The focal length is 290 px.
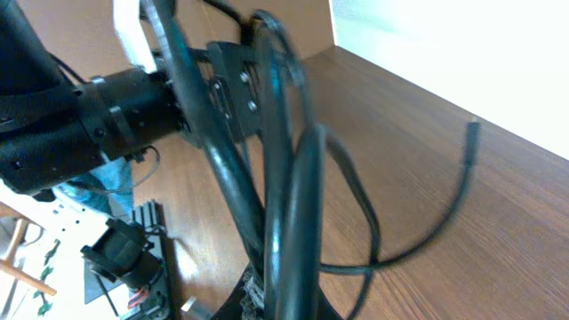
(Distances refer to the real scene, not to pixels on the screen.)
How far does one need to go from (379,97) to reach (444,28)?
218 mm

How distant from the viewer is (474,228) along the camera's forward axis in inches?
18.70

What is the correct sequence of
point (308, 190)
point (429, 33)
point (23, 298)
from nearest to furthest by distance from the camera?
point (308, 190) < point (429, 33) < point (23, 298)

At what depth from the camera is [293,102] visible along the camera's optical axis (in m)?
0.867

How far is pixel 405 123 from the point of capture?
0.693 m

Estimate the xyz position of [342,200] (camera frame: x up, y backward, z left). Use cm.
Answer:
(-8.3, -57.8, -12.1)

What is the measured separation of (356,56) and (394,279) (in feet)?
2.513

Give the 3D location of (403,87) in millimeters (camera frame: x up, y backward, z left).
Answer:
(198, -798, -336)

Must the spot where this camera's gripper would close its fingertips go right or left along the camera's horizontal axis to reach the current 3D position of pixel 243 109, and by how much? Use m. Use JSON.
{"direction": "left", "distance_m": 0.027}

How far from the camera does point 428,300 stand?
1.369 feet

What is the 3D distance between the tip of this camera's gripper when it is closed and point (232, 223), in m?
0.530

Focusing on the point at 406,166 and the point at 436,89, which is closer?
the point at 406,166

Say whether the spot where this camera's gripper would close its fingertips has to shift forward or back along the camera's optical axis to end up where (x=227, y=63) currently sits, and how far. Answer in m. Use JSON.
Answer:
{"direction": "forward", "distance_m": 0.090}

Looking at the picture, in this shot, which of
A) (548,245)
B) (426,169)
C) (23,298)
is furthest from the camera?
(23,298)

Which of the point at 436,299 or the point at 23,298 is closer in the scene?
the point at 436,299

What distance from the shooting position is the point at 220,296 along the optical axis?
500 millimetres

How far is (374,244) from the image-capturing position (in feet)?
1.585

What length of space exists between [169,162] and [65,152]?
2.165 ft

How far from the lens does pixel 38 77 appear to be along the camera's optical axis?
145 mm

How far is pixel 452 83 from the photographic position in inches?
26.71

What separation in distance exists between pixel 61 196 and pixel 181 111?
12.27 inches

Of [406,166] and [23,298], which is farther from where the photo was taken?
[23,298]

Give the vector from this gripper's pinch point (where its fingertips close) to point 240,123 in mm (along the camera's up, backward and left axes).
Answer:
(59, -105, 29)

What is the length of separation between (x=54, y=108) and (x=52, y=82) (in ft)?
0.051

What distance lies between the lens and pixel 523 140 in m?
0.577

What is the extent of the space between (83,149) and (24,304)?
2098mm

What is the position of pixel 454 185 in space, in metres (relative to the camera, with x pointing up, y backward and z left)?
(-0.050, -0.542, -0.326)
